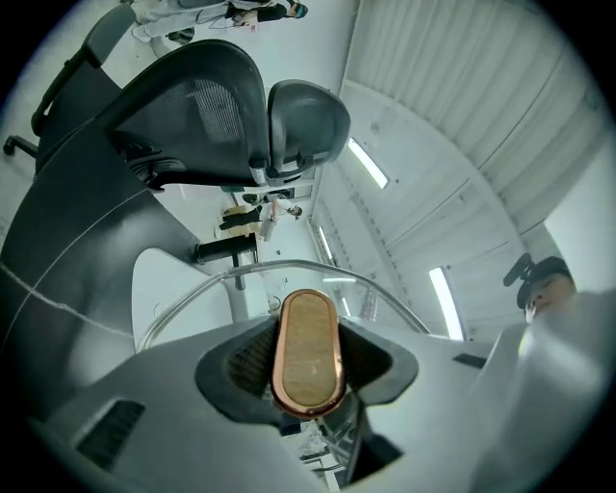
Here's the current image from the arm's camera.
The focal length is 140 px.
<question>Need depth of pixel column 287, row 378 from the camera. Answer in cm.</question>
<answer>About 6.5 cm.</answer>
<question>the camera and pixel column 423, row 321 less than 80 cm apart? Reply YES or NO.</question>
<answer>NO.</answer>
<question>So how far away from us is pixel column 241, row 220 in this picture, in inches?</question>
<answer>About 103.5 in.</answer>
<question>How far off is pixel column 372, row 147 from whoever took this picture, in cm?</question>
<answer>About 222.7 cm.</answer>
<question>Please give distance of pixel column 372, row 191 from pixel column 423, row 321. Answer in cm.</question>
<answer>About 250.7 cm.</answer>
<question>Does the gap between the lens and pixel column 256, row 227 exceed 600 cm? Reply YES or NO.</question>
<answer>NO.</answer>
